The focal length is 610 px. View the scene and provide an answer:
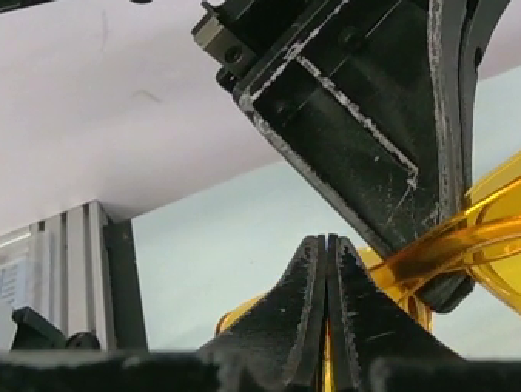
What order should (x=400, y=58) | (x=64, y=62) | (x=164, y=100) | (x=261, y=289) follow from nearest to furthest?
(x=400, y=58) → (x=261, y=289) → (x=64, y=62) → (x=164, y=100)

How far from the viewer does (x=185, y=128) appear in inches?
30.06

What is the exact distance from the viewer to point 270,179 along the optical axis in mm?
747

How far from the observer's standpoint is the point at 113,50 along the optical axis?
0.681 meters

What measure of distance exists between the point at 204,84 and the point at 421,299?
0.605 m

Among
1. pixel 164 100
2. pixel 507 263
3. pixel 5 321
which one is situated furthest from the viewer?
pixel 164 100

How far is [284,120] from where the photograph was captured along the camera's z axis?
18.8 cm

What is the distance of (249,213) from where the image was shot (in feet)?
2.346

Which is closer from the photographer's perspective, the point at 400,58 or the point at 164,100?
the point at 400,58

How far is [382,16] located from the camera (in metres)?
0.184

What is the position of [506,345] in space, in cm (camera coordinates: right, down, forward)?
(21.3, 13.0, 50.5)

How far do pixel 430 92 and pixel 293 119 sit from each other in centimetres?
4.3

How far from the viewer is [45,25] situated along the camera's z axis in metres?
0.649

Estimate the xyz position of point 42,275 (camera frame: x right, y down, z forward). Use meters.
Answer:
(-0.251, 0.092, 0.735)

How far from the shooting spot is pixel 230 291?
641mm

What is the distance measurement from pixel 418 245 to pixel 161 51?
1.921ft

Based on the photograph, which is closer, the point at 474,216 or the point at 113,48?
the point at 474,216

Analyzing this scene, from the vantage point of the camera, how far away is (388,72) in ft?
0.585

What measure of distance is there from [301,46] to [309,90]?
0.044 ft

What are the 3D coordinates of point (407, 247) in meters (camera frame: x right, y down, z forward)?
(0.039, 0.014, 0.159)

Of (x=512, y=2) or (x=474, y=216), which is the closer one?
(x=474, y=216)

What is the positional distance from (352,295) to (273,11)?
0.115 metres

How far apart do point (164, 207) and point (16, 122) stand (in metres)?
0.192
